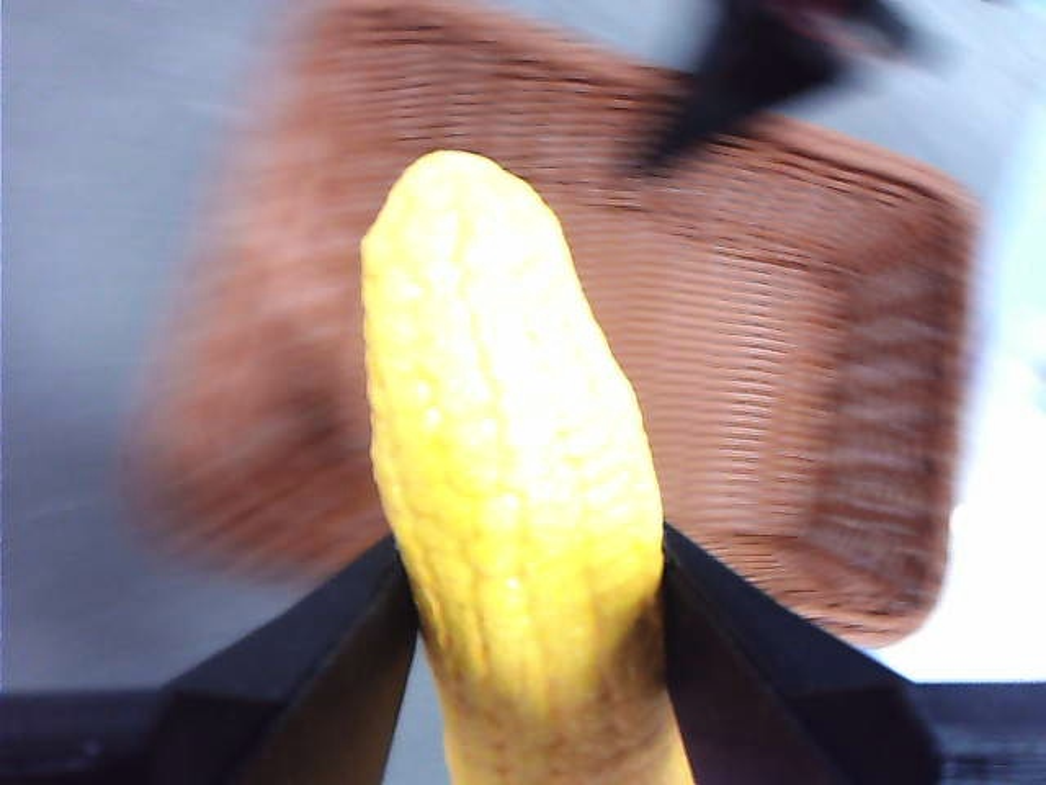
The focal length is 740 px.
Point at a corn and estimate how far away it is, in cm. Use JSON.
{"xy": [509, 475], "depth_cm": 12.5}
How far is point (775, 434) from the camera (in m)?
0.358
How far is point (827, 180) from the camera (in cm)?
34.1
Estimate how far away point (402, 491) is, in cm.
13.1
